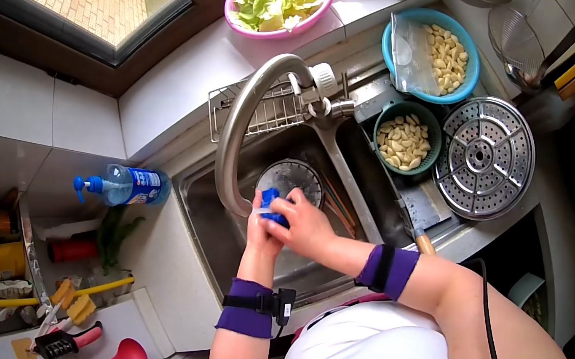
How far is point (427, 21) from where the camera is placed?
0.450m

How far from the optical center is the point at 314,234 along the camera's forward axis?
41.1cm

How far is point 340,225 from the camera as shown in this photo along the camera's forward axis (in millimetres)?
743

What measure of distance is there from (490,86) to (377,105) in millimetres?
293

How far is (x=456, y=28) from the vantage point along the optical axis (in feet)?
1.377

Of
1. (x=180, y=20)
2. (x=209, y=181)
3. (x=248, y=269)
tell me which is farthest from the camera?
(x=209, y=181)

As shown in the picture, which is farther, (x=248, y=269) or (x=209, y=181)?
(x=209, y=181)

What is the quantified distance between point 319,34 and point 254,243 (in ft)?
1.401

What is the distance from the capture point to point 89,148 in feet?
1.698

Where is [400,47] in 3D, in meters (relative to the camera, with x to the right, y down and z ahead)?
(0.235, -0.269, 0.446)

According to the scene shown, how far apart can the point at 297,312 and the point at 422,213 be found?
0.360m

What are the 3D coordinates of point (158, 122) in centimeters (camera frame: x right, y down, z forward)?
(-31.2, -13.5, 55.9)

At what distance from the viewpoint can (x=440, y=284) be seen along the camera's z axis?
0.965 feet

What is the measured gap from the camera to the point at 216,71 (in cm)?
53.0

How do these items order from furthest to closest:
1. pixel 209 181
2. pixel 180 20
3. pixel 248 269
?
pixel 209 181 → pixel 180 20 → pixel 248 269

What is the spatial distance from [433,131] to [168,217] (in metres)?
0.715

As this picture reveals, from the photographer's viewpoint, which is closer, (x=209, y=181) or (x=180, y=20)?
(x=180, y=20)

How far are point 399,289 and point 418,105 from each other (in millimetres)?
410

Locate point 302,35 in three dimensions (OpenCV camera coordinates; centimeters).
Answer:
(3.3, -29.0, 46.7)

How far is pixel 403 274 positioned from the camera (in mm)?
326

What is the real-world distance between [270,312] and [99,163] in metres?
0.726

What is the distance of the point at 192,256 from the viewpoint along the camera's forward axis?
24.63 inches
